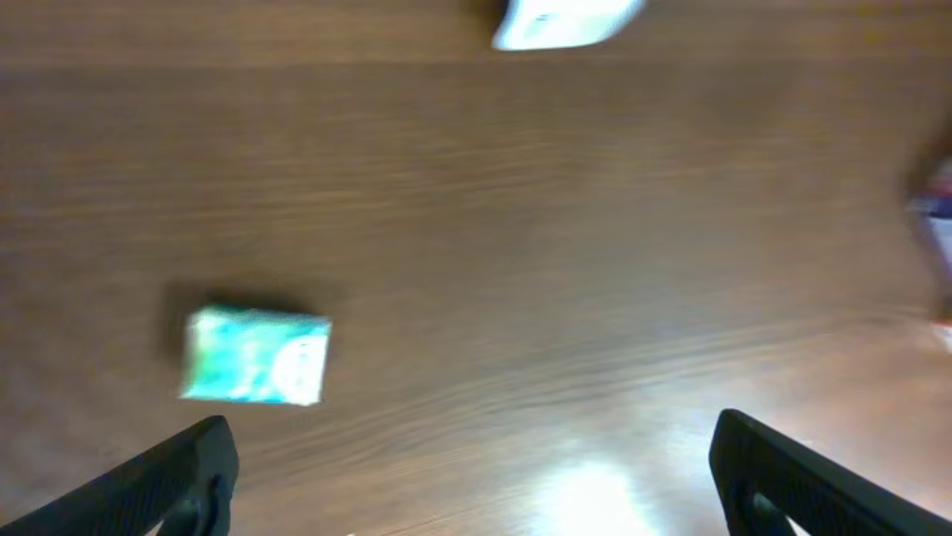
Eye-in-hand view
The gap from the gripper tips to the small green box at (256, 350) is around 23.1 centimeters.
